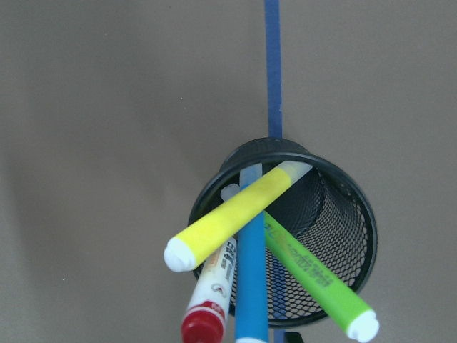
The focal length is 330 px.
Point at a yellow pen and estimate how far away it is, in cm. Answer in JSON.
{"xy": [231, 217], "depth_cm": 15.8}
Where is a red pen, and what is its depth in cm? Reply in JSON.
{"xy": [208, 315], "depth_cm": 11.6}
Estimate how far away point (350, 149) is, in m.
0.238
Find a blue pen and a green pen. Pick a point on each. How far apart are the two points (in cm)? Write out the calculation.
Blue pen: at (251, 279), depth: about 15.8 cm
Green pen: at (315, 276), depth: about 15.9 cm
Difference in the image plane: about 3.1 cm
Depth difference = 15.9 - 15.8 = 0.1 cm
Distance = sqrt(difference in the image plane^2 + depth difference^2) = sqrt(3.1^2 + 0.1^2) = 3.1 cm
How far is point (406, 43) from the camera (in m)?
0.221
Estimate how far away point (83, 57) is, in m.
0.237
